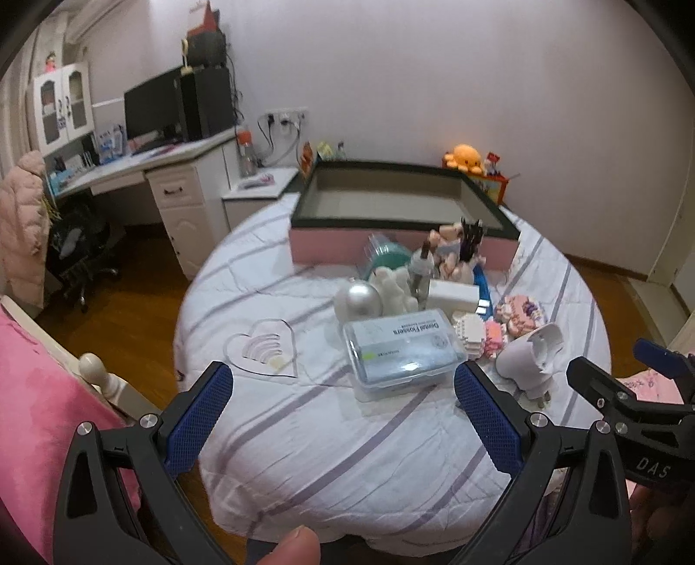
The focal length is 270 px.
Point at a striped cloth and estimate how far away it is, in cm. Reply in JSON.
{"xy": [402, 473], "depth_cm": 14.7}
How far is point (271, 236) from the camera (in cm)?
36.1
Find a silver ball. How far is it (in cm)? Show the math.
Location: (358, 300)
Opposite edges: (333, 303), (379, 296)
Size in the image = sqrt((379 - 333)^2 + (303 - 296)^2) = 47 px
Physical size: about 4.0 cm
Distance = focal length * physical size / size in the image = 270 * 4.0 / 47 = 23.0 cm
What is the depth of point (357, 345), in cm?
19.6
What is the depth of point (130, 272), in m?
1.448
